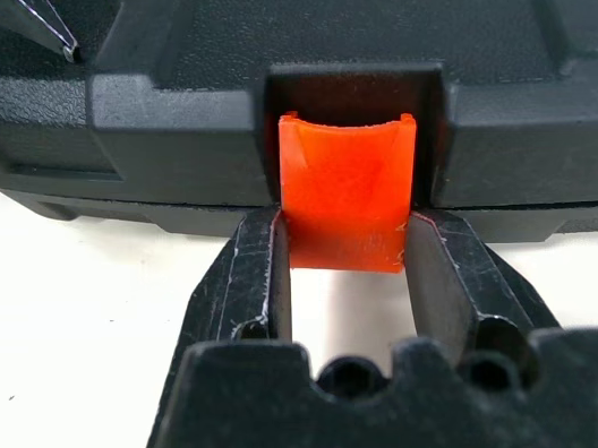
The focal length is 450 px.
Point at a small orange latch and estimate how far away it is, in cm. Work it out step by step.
Position in the image: (344, 175)
Opposite edges: (283, 192), (411, 193)
Size in pixels = sqrt((411 - 283)^2 + (193 - 192)^2) = 128 px
Real size ≈ 3.0 cm
Depth = focal length * real size / size in pixels = 450 * 3.0 / 128 = 10.5 cm
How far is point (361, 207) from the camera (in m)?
0.103
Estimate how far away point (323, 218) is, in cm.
10.7
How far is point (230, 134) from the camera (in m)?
0.094
